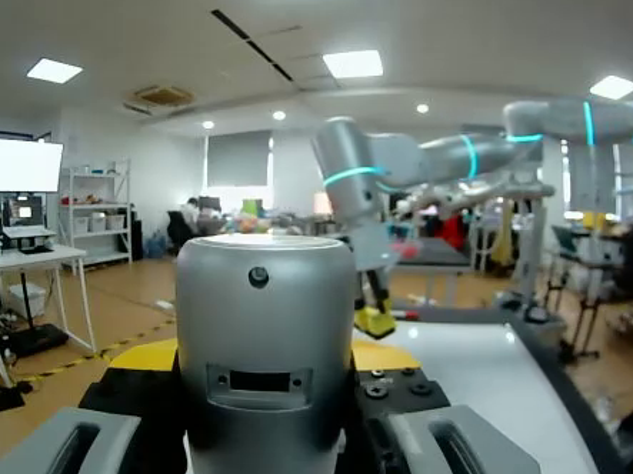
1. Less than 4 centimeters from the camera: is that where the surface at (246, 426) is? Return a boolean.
False
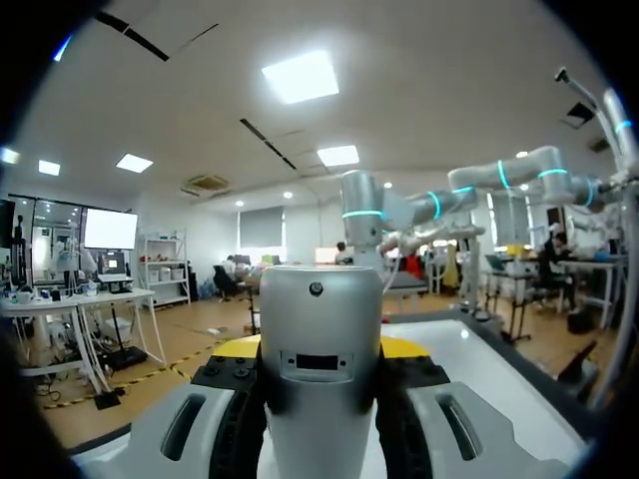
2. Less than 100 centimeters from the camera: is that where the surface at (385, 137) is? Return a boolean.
False
